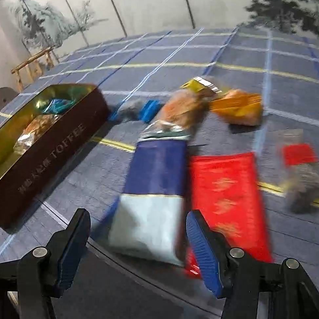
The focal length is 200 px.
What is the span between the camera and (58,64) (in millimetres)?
696

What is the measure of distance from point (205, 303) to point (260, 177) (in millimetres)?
114

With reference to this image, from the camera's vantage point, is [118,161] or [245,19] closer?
[118,161]

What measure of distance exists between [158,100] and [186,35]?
362mm

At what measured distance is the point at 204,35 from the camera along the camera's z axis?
18.16 inches

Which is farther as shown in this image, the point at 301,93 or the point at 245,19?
the point at 245,19

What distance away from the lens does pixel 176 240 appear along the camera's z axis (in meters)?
0.14

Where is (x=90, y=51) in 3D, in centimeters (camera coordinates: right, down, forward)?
(-25.4, -42.0, 66.7)

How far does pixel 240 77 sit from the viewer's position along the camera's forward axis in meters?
0.28

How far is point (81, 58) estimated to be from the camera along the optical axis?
2.031 ft

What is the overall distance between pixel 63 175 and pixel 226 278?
0.22 m

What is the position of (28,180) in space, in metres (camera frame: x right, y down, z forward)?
(-0.156, 0.026, 0.205)

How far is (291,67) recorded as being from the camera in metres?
0.28

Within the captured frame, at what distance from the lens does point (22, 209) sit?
0.20 meters

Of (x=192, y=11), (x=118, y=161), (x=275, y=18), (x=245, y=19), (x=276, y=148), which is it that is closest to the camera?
(x=276, y=148)

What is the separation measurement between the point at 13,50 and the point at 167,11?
2862 mm

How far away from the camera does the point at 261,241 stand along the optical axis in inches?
4.68
